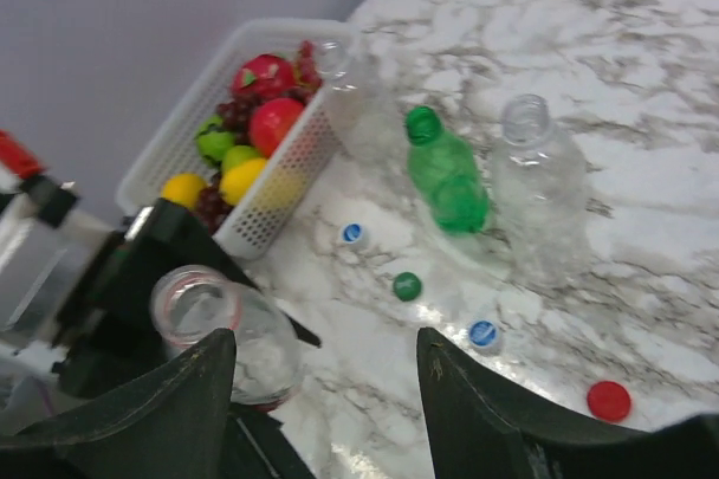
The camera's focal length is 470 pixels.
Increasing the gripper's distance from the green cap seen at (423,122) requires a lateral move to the left.
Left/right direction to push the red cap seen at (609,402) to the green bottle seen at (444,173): left.
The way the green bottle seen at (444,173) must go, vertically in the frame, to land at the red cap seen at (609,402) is down.
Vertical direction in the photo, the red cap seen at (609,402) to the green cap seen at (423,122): up.
